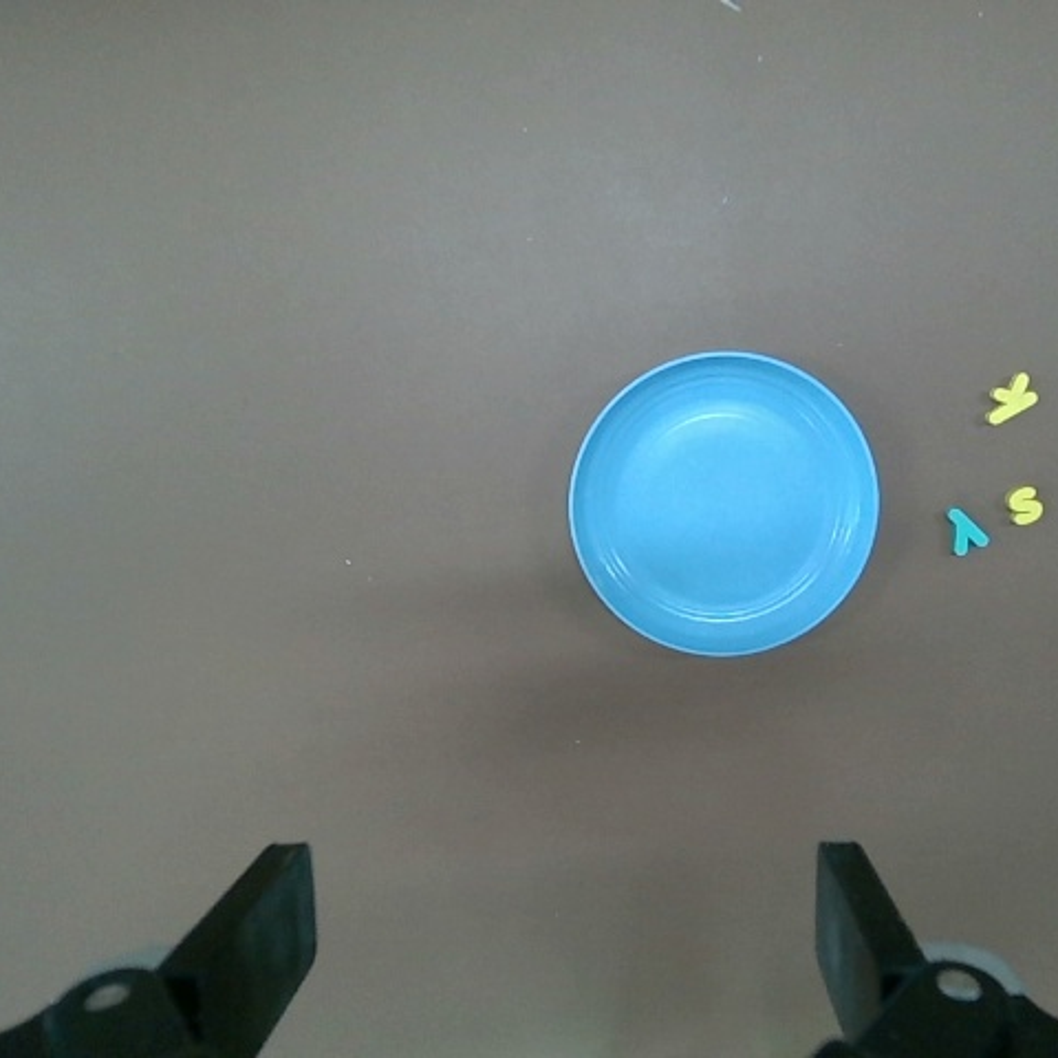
- the blue plate @ <726, 486> width across: 0.20 m
